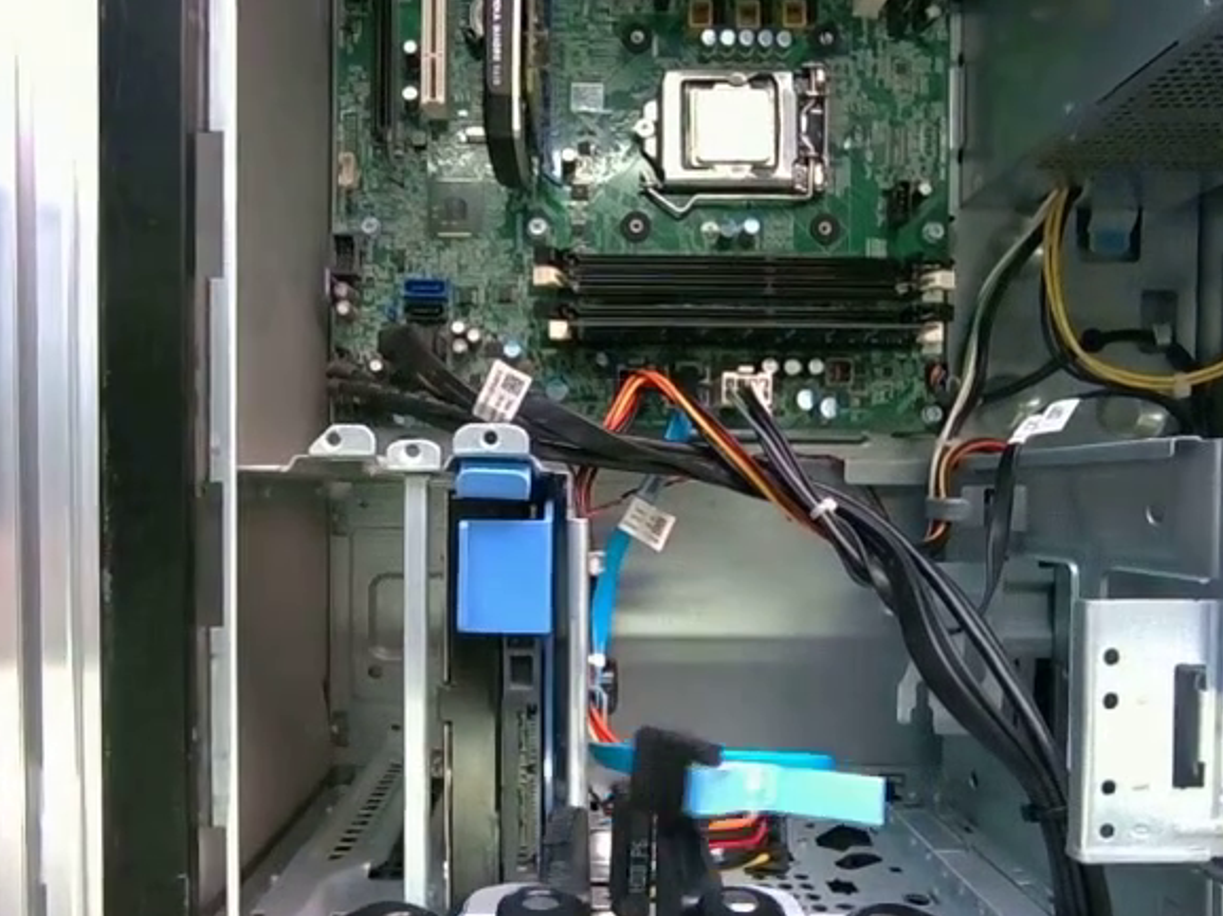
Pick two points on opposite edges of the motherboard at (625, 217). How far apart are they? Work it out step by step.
True size: about 24.4 cm
Edge pixels: (335, 217), (951, 217)
Size in pixels = 951 - 335 = 616 px
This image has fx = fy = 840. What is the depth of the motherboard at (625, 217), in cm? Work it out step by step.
Distance = focal length * true size / size in pixels = 840 * 24.4 / 616 = 33.3 cm
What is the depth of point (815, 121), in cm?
32.8
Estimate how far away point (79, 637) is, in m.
0.353
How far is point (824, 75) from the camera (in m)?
0.326
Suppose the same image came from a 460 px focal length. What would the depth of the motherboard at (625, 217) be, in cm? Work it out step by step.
Distance = focal length * true size / size in pixels = 460 * 24.4 / 616 = 18.2 cm
